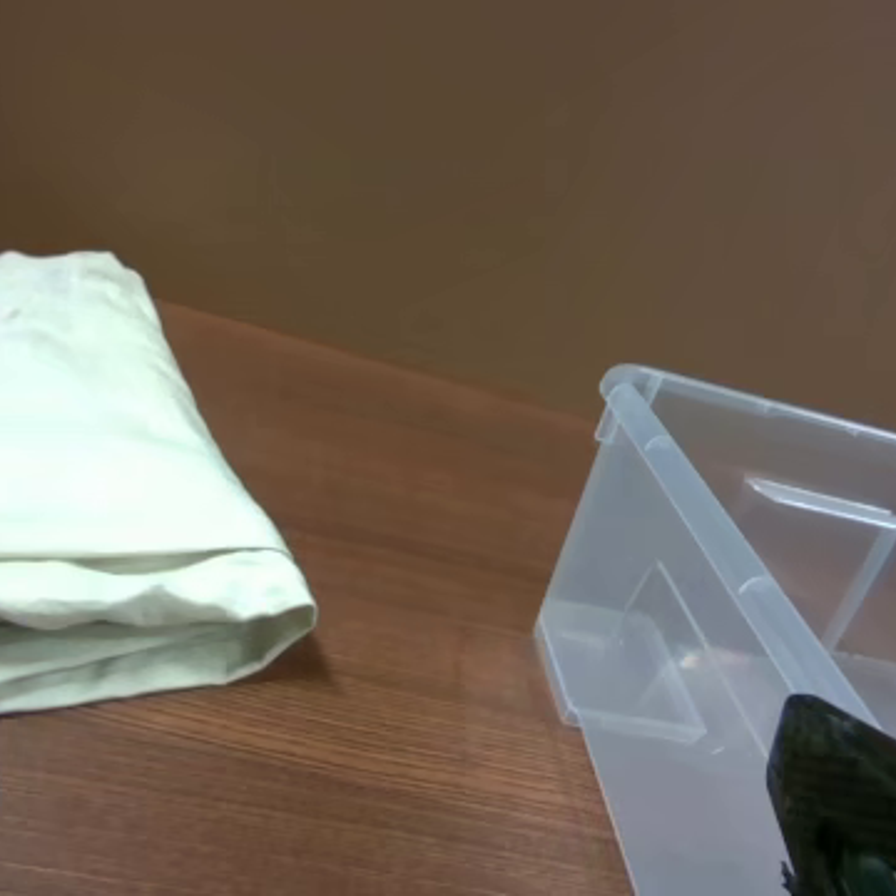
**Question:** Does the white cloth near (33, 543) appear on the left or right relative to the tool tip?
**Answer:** left

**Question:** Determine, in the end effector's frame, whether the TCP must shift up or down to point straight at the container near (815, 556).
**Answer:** down

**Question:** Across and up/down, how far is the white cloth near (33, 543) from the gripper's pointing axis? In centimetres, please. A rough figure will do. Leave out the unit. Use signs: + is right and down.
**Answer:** (-13, 9)

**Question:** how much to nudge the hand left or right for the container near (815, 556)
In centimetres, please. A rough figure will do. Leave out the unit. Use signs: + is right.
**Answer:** 21

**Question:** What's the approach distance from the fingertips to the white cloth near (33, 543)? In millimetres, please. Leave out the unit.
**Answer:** 176

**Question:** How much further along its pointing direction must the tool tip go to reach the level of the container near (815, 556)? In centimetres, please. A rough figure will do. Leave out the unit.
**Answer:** 26

